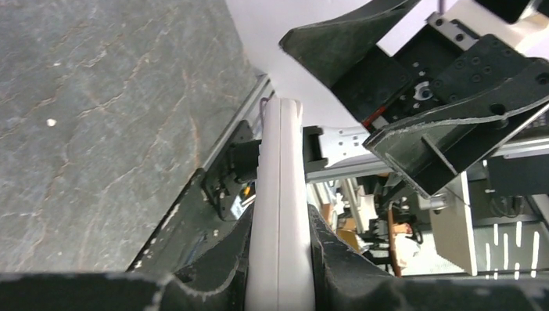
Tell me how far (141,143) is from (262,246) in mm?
335

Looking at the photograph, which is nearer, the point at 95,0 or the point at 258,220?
the point at 258,220

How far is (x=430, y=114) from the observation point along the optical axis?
6.62 inches

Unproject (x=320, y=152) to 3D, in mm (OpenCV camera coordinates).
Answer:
(68, -4, 498)

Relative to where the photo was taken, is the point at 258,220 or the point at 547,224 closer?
the point at 258,220

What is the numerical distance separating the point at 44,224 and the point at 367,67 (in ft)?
0.92

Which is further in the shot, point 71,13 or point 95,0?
point 95,0

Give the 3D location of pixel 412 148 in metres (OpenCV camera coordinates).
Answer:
(0.074, -0.004, 0.178)

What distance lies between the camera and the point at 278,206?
100 mm

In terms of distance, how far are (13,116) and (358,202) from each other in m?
1.36

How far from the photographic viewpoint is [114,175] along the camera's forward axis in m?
0.34

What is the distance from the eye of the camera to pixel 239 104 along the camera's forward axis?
25.10 inches

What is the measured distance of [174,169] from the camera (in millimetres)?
428

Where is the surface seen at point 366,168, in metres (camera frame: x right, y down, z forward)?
(0.236, 0.032, 0.856)

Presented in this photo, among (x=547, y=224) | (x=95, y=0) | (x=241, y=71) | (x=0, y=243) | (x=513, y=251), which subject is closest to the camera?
(x=0, y=243)

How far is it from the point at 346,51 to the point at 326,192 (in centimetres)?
88.2

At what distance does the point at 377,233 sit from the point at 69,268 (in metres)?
3.97

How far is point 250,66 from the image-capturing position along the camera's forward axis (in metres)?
0.72

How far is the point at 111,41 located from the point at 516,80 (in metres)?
0.37

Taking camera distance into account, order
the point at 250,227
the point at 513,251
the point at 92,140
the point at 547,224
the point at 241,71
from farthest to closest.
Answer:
the point at 513,251
the point at 547,224
the point at 241,71
the point at 92,140
the point at 250,227

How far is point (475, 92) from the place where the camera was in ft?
0.69

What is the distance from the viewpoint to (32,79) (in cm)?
28.3

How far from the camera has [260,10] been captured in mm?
716
